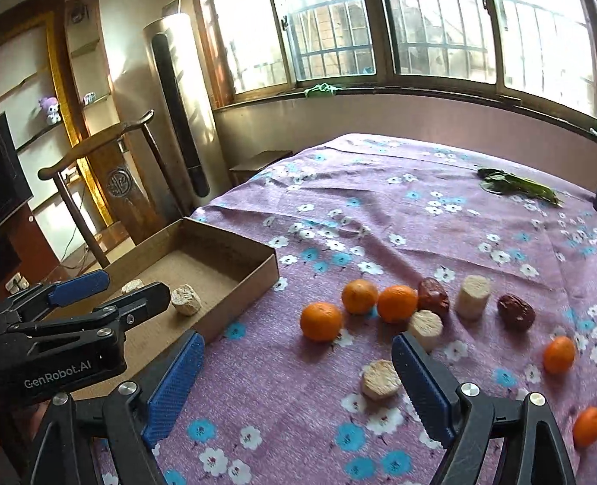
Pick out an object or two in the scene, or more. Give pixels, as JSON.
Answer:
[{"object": "cardboard box", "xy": [240, 284]}]

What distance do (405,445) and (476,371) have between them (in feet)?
0.251

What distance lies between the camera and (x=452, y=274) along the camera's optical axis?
0.249 metres

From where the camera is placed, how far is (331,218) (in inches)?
15.00

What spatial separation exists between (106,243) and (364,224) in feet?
5.885

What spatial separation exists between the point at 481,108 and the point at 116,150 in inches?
57.47

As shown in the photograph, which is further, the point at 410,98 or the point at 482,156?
the point at 410,98

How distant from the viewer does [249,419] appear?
166 millimetres

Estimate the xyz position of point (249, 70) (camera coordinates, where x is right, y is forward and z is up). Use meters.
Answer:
(-0.386, 1.756, 1.373)

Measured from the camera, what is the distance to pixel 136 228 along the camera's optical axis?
2.536 feet

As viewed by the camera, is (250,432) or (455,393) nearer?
(455,393)

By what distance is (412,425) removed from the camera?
14.1 cm

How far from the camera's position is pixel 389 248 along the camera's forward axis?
0.940ft

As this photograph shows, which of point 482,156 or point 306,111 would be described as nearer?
point 482,156

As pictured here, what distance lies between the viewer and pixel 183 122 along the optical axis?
1618mm

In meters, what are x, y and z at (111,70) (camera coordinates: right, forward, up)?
(-1.349, 1.264, 1.292)

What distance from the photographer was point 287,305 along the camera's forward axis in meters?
0.261

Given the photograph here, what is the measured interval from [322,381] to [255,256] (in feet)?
0.544
